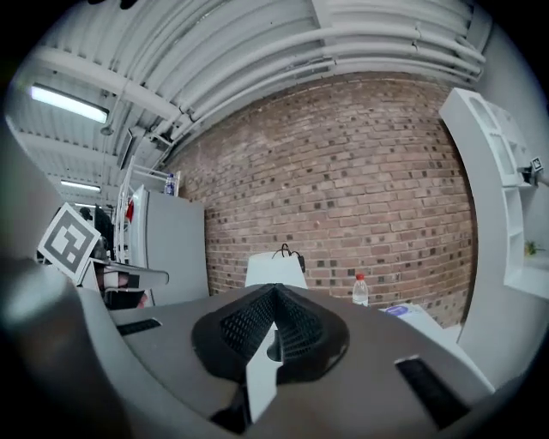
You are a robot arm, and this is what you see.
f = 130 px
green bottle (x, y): No green bottle in view.
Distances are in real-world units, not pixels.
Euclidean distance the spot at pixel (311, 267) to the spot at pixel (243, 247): 20 inches.
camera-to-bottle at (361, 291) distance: 17 inches.
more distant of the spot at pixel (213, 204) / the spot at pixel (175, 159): The spot at pixel (175, 159).
